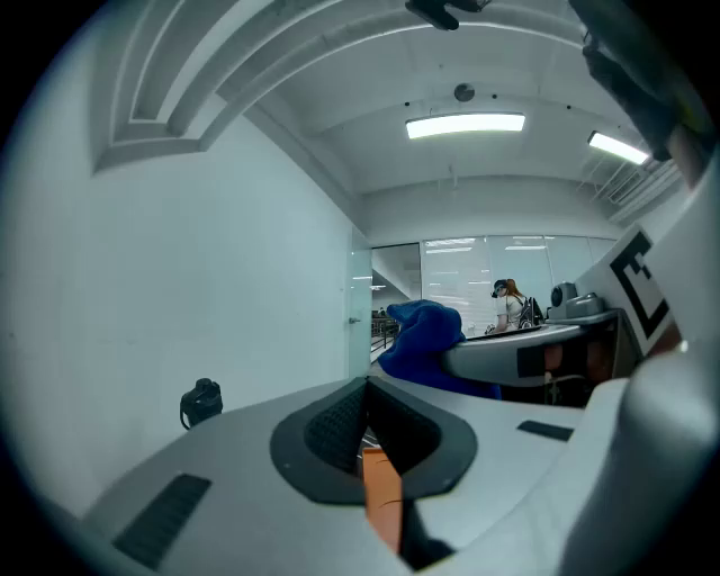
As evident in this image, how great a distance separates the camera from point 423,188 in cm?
269.2

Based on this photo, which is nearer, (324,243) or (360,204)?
(324,243)

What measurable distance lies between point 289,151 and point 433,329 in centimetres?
216.1

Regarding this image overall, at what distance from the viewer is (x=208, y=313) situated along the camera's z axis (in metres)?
0.740

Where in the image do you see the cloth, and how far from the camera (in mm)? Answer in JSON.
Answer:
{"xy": [424, 335], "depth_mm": 125}

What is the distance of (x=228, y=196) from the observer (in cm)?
84.7

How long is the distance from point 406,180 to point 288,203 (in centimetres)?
228.1

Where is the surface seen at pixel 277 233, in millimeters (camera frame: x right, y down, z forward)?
(-686, -467, 1241)

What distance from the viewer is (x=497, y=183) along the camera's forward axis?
218.9 centimetres

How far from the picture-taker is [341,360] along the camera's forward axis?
1.934 meters

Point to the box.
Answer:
(383,495)

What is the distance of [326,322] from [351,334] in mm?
540

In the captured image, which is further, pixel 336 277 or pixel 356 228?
pixel 356 228

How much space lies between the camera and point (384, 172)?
2.546 metres

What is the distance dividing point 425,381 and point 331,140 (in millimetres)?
2959

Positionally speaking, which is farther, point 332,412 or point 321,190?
point 321,190

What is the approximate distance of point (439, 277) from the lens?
2719mm

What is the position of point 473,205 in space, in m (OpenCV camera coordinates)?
(1.855, -1.455, 2.389)

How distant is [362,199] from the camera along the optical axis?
3.123m
